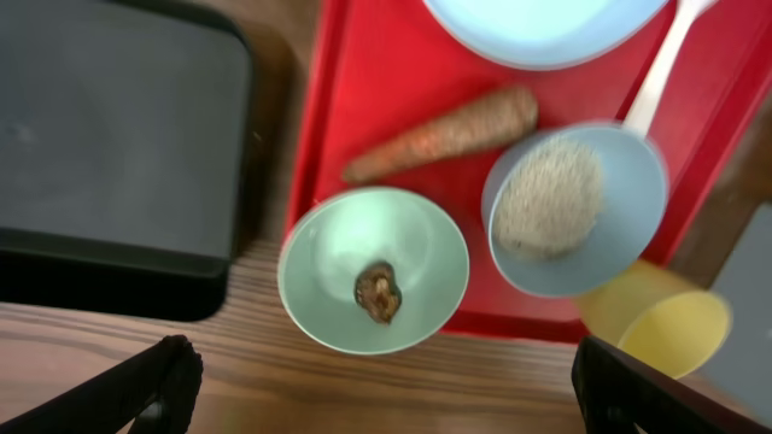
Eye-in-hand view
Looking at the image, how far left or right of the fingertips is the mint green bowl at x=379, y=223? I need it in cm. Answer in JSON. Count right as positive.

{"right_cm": -0.4}

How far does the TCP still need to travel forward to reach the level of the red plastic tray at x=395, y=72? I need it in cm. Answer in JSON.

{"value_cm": 18.7}

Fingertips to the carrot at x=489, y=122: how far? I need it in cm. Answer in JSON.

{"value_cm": 17.4}

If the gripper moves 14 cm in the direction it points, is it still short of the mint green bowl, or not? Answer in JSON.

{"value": true}

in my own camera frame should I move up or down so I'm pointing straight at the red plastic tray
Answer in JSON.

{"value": "up"}

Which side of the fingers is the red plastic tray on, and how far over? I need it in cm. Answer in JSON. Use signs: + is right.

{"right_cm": 0.6}

